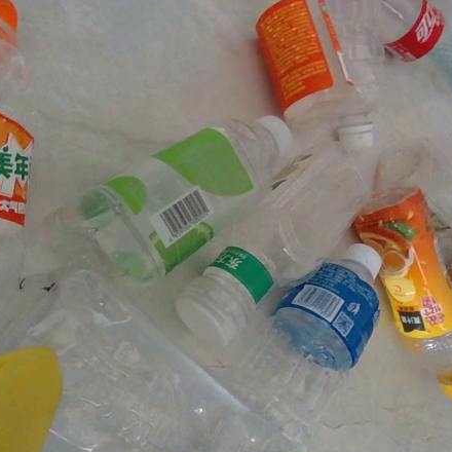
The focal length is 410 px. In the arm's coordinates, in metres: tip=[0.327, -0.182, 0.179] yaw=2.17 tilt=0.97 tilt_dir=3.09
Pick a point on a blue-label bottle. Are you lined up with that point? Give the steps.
Blue-label bottle: pixel (326, 311)
Going straight down, the gripper lands at: (124, 351)
Error right in the image ≈ 0.141 m
Error up in the image ≈ 0.016 m
Image right, in the arm's axes = (cos(yaw), sin(yaw)) = (cos(2.17), sin(2.17)) = (-0.564, 0.826)
Image up, in the arm's axes = (-sin(yaw), cos(yaw)) = (-0.826, -0.564)
Move = error right × image right + error up × image up = 0.141 × (-0.564, 0.826) + 0.016 × (-0.826, -0.564) = (-0.093, 0.107) m
New position = tip + move = (0.327, -0.182) + (-0.093, 0.107) = (0.234, -0.075) m
Length of the move = √((-0.093)² + 0.107²) = 0.142 m
Lined up (within 0.02 m)? 0.142 ≥ 0.02, so no
